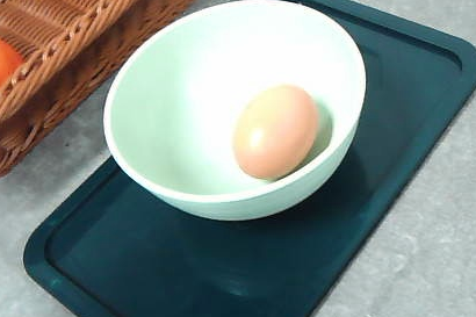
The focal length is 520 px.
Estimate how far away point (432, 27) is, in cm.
35.1
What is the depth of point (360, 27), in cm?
35.7
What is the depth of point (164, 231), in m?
0.300
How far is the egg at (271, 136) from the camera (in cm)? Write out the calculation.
Real size ≈ 5.5 cm
Edge pixels: (242, 171), (309, 93)
Apparent size = sqrt((309 - 242)^2 + (171 - 93)^2) = 103 px
Depth = focal length * real size / apparent size = 520 * 5.5 / 103 = 27.8 cm
